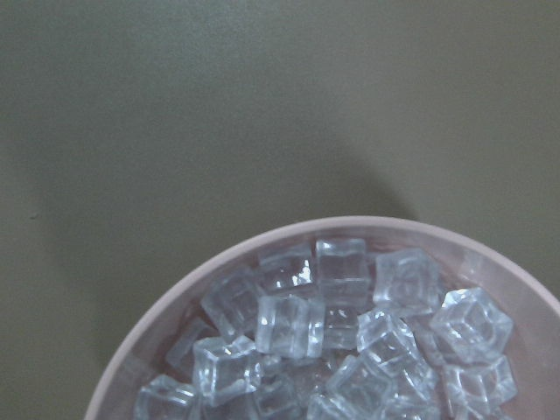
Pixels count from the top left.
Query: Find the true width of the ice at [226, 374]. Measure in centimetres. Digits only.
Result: 2.9
